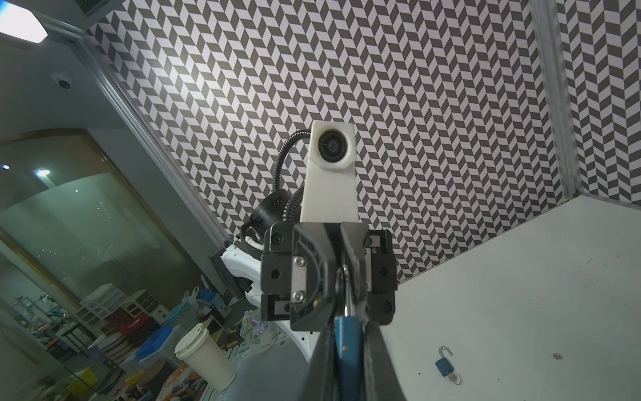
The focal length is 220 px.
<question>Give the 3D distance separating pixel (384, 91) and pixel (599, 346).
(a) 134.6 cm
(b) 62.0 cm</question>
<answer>(b) 62.0 cm</answer>
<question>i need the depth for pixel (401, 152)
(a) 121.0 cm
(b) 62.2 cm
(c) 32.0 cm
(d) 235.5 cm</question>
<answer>(b) 62.2 cm</answer>
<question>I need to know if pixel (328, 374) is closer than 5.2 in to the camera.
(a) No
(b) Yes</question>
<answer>(b) Yes</answer>
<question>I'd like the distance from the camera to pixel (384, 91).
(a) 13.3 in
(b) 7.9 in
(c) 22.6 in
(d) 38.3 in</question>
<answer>(c) 22.6 in</answer>
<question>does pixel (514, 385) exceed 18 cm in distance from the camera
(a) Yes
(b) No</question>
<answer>(a) Yes</answer>
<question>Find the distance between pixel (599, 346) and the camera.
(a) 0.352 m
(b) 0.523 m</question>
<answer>(a) 0.352 m</answer>
